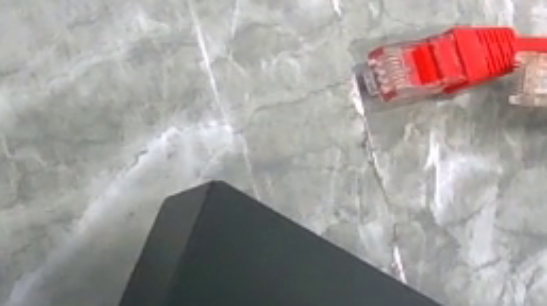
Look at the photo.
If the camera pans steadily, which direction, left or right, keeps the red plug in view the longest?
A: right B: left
A: right

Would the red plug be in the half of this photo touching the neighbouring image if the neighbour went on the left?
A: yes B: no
B: no

